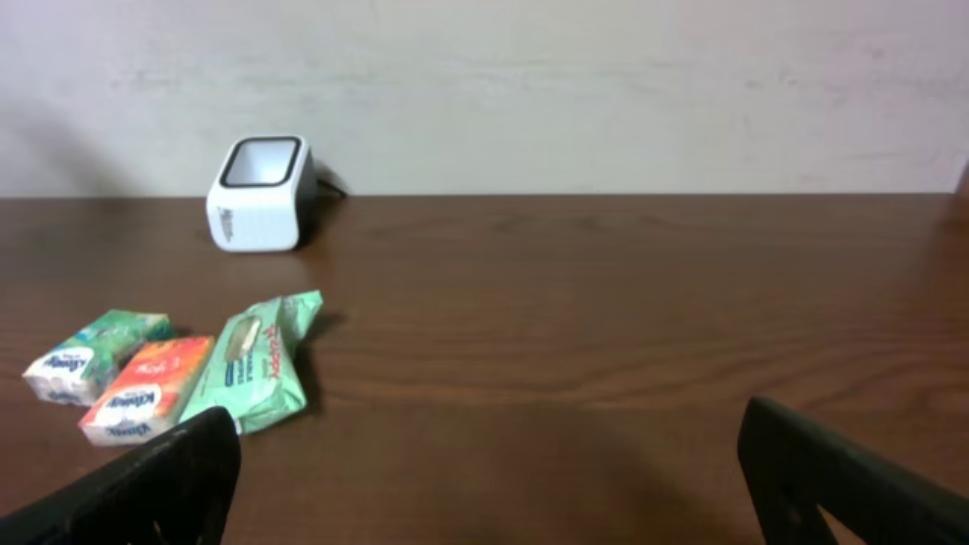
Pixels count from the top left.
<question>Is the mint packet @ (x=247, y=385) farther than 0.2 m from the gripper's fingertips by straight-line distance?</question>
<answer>Yes</answer>
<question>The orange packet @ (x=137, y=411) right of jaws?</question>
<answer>No</answer>
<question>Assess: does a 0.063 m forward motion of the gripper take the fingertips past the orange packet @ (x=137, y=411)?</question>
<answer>No</answer>
